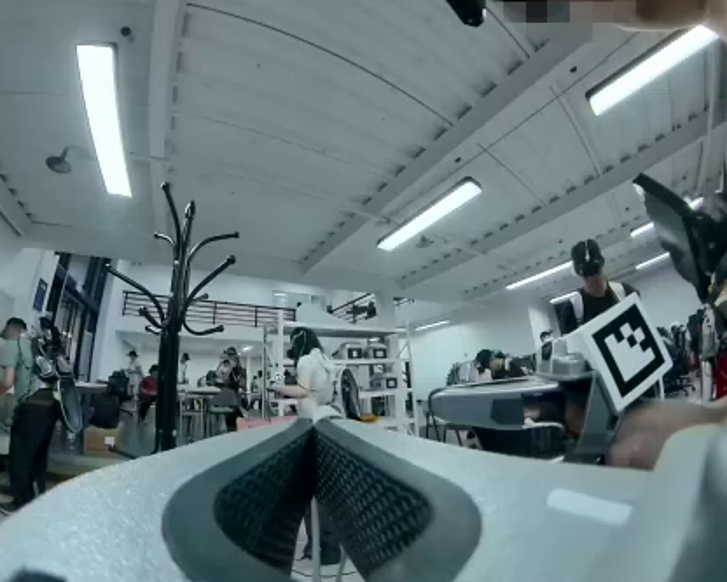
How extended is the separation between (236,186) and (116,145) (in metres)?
1.145

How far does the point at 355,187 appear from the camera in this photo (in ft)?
7.978

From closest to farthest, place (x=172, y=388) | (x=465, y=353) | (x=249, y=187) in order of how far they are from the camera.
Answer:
(x=172, y=388), (x=249, y=187), (x=465, y=353)

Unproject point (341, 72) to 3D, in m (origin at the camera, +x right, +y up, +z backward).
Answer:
(-0.082, 1.345, -1.354)

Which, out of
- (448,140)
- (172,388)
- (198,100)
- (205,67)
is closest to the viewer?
(172,388)

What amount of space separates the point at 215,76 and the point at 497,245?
147.35 inches

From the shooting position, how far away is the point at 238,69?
3.846 ft

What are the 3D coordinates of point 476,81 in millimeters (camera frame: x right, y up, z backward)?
(815, 1396, -1491)

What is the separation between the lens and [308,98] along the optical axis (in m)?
1.489

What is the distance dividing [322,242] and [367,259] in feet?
2.683

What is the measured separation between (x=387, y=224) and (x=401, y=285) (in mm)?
1823

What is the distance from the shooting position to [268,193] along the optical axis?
230.1 centimetres

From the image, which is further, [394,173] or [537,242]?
[537,242]

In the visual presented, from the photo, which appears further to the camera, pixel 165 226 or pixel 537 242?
pixel 537 242

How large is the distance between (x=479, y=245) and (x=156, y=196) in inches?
158.39

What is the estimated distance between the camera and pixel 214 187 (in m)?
2.074

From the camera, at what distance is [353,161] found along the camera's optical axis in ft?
6.927

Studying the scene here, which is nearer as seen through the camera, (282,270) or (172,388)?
(172,388)

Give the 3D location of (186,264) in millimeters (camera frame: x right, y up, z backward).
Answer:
(-489, 75, -626)

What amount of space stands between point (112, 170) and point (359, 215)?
2256 mm

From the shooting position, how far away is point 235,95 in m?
1.329

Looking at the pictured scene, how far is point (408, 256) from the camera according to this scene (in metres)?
3.941

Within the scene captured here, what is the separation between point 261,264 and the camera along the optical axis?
3.444m
